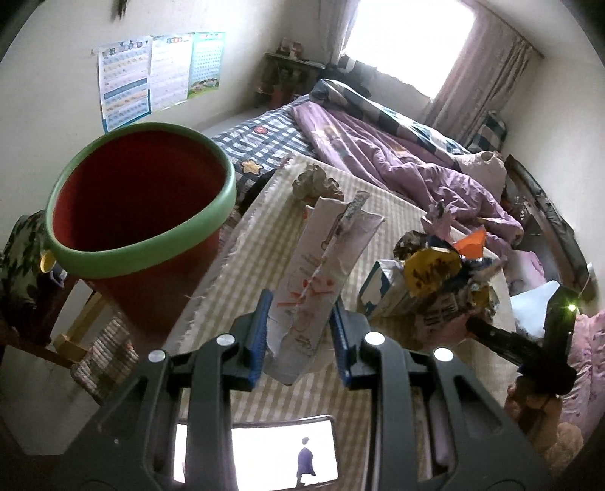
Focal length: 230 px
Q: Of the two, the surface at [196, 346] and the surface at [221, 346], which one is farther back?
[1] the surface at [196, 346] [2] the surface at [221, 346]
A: 1
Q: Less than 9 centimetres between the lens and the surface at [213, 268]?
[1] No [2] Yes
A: 1
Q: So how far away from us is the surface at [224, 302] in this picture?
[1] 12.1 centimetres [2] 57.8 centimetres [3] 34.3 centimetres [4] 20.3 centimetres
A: 4
